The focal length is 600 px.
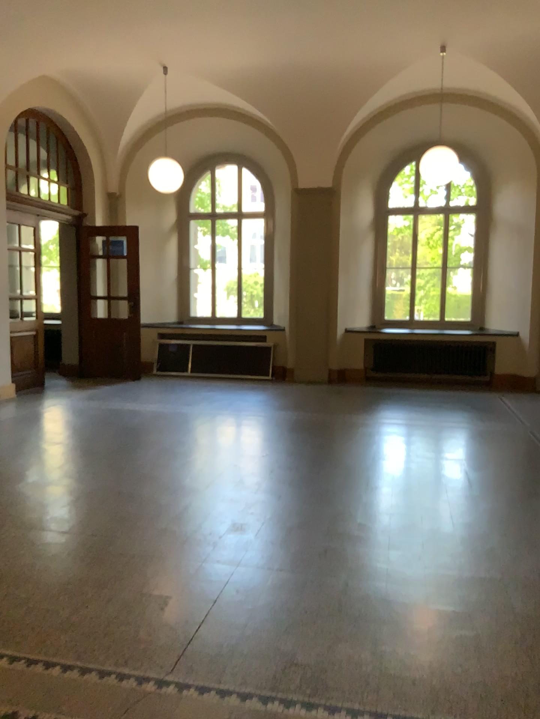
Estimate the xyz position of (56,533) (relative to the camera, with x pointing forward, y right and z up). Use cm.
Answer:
(370, -130, -112)

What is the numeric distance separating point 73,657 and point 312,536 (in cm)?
165

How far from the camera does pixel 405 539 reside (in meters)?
3.69

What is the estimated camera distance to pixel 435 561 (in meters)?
3.39

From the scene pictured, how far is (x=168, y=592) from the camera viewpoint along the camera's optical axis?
2.99m

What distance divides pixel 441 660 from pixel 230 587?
108 cm

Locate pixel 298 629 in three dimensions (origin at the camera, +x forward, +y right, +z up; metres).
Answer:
(2.67, 0.13, -1.23)

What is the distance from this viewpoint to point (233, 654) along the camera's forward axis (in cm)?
247

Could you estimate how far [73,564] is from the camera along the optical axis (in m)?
3.29

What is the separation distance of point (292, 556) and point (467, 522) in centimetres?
128

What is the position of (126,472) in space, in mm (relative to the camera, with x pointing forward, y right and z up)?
(4992, -1176, -995)

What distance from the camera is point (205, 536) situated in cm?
370

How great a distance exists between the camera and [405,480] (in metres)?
4.85

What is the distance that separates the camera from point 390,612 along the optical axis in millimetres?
2834

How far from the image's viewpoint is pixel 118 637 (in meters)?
2.60
